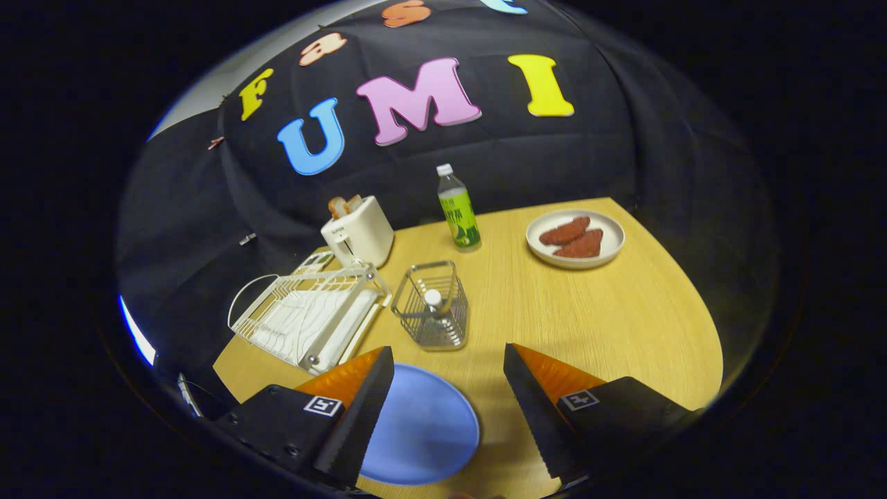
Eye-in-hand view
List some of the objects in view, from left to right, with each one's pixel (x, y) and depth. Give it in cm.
1. blue letter U: [291, 136]; 57.5 cm
2. white dish rack: [314, 321]; 41.6 cm
3. bread slice: [337, 206]; 53.3 cm
4. white toaster: [365, 233]; 49.7 cm
5. green tea bottle: [452, 194]; 41.6 cm
6. brown meat piece: [565, 233]; 40.3 cm
7. brown meat piece: [588, 245]; 34.8 cm
8. white bowl: [613, 240]; 34.3 cm

